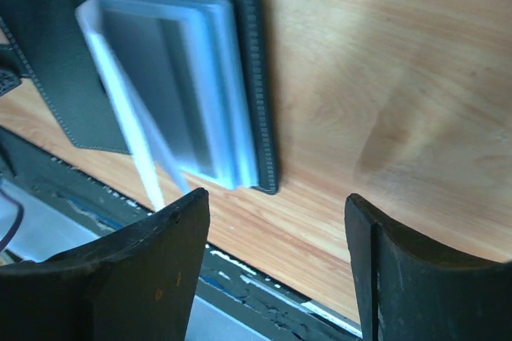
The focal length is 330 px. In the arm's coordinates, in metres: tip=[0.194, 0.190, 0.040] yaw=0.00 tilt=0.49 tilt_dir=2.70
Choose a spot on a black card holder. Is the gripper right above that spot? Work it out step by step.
Black card holder: pixel (32, 9)
Spot straight below the gripper: (299, 163)
Offset right in the picture ≈ -0.139 m
Offset up in the picture ≈ 0.066 m
Picture right, in the arm's axes = (cos(yaw), sin(yaw)) = (cos(0.00), sin(0.00)) = (1.000, 0.000)
Picture up, in the arm's axes = (-sin(yaw), cos(yaw)) = (0.000, 1.000)
Move = offset right × picture right + offset up × picture up = -0.139 × (1.000, 0.000) + 0.066 × (0.000, 1.000) = (-0.139, 0.066) m
Goal = tip + move = (0.194, 0.190) + (-0.139, 0.066) = (0.055, 0.256) m
Length of the move = √((-0.139)² + 0.066²) = 0.154 m
Lined up (within 0.02 m)? 0.154 ≥ 0.02, so no
